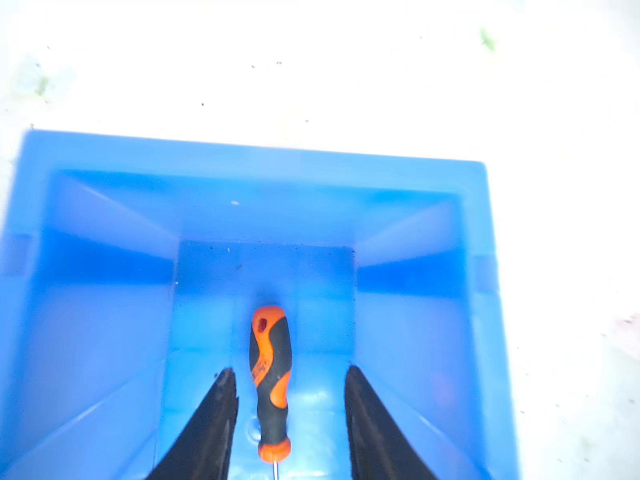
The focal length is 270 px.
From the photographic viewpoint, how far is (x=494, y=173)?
0.796 ft

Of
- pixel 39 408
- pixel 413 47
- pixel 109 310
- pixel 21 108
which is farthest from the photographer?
pixel 413 47

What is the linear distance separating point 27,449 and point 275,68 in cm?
25.1

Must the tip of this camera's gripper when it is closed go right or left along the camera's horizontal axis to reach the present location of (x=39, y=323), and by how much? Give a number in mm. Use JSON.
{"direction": "left", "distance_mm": 77}

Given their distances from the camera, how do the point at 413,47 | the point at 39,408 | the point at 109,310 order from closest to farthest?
the point at 39,408 → the point at 109,310 → the point at 413,47

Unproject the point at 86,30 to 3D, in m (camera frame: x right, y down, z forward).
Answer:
(-0.193, -0.162, 0.199)

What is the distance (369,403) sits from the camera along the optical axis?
0.078 meters

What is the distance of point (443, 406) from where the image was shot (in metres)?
0.109

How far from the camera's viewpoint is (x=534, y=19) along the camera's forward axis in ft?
0.919

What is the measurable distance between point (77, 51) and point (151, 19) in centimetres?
6.4

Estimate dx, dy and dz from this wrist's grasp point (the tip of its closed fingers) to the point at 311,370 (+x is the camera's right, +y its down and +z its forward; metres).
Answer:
(0.003, 0.035, 0.093)

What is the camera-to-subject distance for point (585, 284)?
0.783 feet

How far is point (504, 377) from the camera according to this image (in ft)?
0.313

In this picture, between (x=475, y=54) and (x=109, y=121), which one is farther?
(x=475, y=54)

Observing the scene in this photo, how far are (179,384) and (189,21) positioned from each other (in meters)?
0.269

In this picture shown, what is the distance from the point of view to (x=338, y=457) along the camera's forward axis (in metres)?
0.183

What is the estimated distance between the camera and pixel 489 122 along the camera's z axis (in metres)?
0.251

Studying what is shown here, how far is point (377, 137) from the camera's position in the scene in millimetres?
229

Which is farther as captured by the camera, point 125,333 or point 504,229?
point 504,229

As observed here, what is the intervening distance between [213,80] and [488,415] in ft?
0.833

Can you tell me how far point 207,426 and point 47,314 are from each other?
64mm

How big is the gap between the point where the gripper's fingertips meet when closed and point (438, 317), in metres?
0.063

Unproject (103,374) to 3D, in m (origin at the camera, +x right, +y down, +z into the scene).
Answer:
(-0.093, 0.054, 0.107)

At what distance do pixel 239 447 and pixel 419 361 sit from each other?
0.430 feet

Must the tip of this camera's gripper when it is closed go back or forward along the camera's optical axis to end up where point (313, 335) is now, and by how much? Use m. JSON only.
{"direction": "forward", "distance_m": 0.096}

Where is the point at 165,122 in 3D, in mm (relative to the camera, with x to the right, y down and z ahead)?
(-122, -86, 197)

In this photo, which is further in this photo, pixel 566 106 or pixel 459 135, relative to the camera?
pixel 566 106
